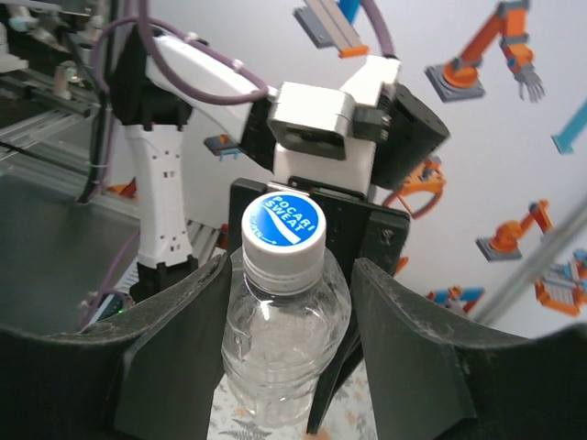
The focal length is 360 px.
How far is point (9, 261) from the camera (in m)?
0.600
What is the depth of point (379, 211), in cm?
20.2
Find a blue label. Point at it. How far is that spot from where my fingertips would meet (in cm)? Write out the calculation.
Where the fingertips would meet: at (291, 265), depth ≈ 14.9 cm
Blue label: at (284, 220), depth ≈ 12.1 cm
Ahead = object depth − fingertip depth = 12.1 − 14.9 = -2.8 cm
Right of the fingertips ≈ -0.2 cm
Down from the fingertips ≈ -1.8 cm
Total distance = √(ahead² + right² + down²) = √((-2.8)² + (-0.2)² + (-1.8)²) = 3.3 cm
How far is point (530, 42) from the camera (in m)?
0.637
